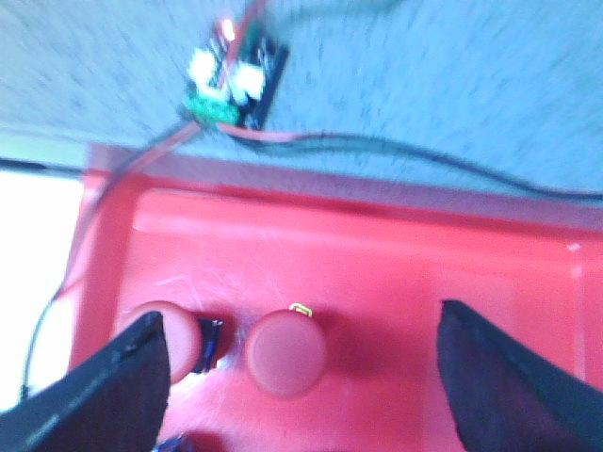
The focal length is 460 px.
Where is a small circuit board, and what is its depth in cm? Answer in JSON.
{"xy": [233, 93], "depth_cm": 19.4}
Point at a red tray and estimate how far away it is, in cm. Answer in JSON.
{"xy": [231, 253], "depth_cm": 28.6}
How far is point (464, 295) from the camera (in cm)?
28.7
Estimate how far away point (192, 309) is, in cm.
27.8
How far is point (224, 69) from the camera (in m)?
0.196
